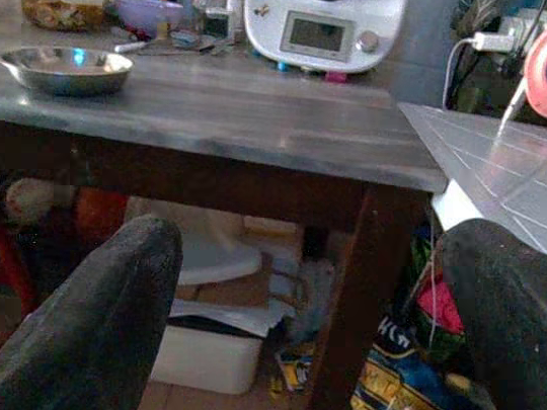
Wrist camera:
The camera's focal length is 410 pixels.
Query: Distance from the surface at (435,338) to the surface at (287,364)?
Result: The distance is about 31.3 centimeters.
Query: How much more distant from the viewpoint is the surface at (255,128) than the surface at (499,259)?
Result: Approximately 34.5 centimeters.
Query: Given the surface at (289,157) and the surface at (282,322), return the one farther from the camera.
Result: The more distant is the surface at (282,322).
